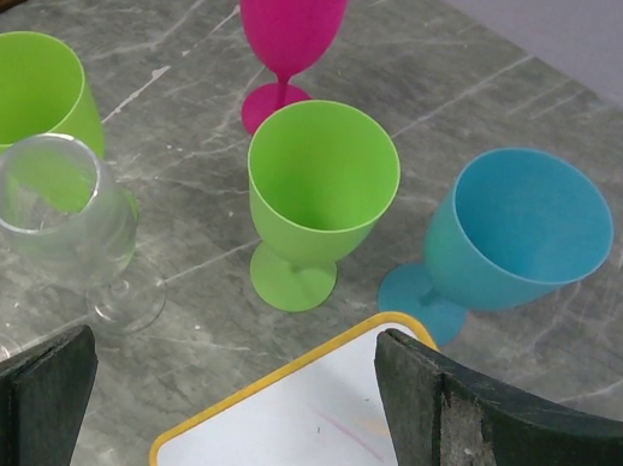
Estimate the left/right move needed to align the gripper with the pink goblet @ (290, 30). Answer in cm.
The side-to-side move that centers the gripper on the pink goblet @ (290, 30) is 2.8 cm to the right.
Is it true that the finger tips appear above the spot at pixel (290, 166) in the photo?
No.
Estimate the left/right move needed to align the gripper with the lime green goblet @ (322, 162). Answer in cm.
The side-to-side move that centers the gripper on the lime green goblet @ (322, 162) is 4.7 cm to the right.
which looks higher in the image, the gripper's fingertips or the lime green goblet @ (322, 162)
In the image, the lime green goblet @ (322, 162) appears higher than the gripper's fingertips.
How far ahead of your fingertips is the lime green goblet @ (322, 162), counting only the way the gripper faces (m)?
The forward offset of the lime green goblet @ (322, 162) from the gripper's fingertips along the tool axis is 0.170 m.
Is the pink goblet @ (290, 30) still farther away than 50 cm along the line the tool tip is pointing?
no
